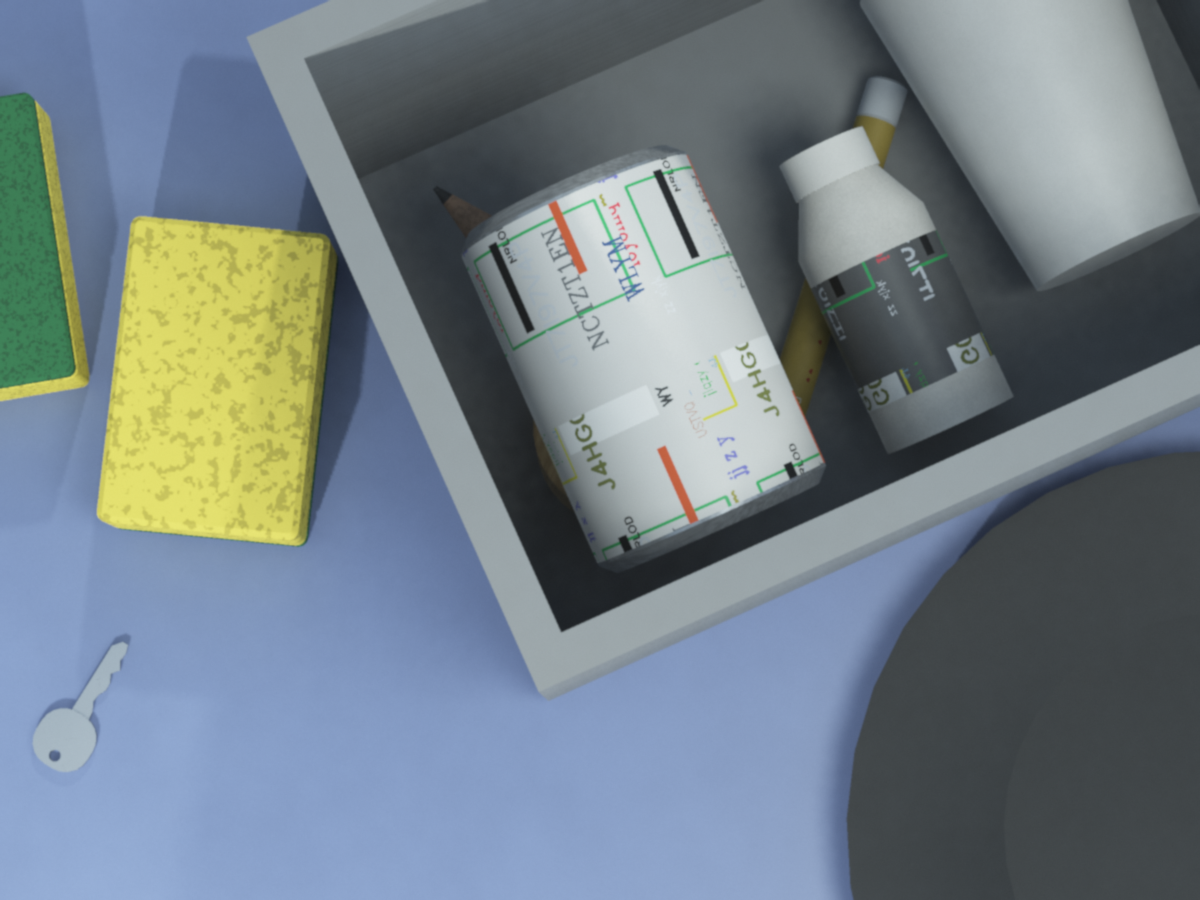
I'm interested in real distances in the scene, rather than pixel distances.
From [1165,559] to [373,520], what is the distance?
10.43 inches

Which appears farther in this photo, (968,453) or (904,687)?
(904,687)

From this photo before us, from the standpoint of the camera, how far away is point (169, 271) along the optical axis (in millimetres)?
894

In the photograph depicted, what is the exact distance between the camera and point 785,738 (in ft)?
2.996

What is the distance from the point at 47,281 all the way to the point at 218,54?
0.103 m

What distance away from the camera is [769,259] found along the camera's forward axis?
92.7 centimetres

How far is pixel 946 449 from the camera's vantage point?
92.1cm

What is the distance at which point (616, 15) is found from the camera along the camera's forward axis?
34.21 inches

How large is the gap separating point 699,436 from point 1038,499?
0.171 metres

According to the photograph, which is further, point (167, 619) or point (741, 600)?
point (167, 619)

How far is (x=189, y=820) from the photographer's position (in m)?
0.910

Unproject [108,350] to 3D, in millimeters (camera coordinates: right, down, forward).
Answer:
(-167, -34, 926)

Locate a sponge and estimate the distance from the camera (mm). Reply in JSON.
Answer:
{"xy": [218, 381], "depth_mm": 890}

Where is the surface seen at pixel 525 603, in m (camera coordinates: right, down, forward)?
(-0.020, 0.042, 0.748)

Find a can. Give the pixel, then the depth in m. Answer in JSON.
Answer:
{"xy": [641, 356], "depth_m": 0.780}

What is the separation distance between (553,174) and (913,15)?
0.450 ft

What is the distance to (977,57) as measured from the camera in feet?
2.829

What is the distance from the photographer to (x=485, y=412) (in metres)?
0.921
